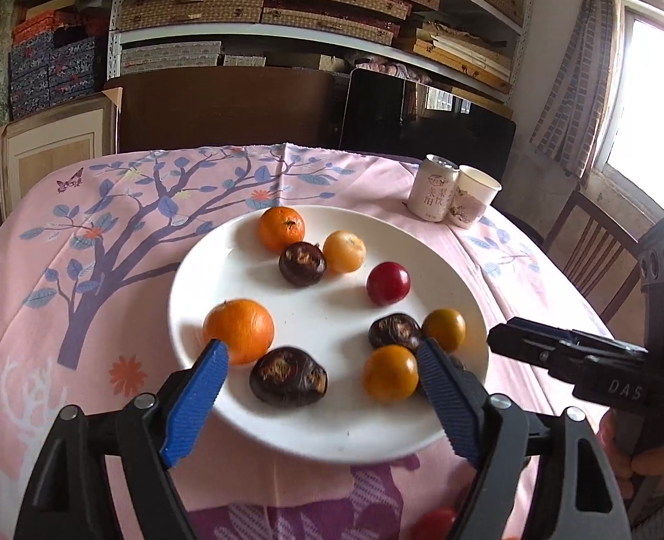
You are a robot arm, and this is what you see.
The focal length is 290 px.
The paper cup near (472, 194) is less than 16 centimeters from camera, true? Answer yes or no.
No.
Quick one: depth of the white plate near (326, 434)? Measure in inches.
About 6 inches.
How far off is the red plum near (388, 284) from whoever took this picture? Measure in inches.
About 9 inches.
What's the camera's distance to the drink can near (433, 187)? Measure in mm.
About 385 millimeters.
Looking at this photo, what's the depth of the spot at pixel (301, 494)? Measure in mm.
About 133 millimeters.
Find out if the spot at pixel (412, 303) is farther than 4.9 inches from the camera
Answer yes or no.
Yes.
